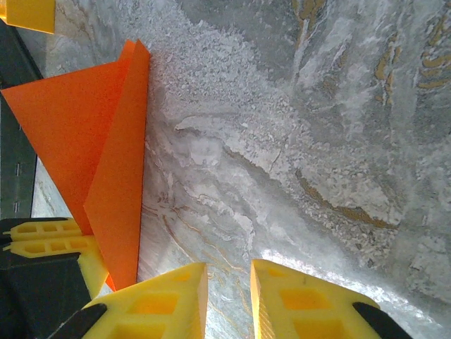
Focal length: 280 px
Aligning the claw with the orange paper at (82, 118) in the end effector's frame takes 87 millimetres left and 30 millimetres up.
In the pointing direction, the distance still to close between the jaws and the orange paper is 92 millimetres.
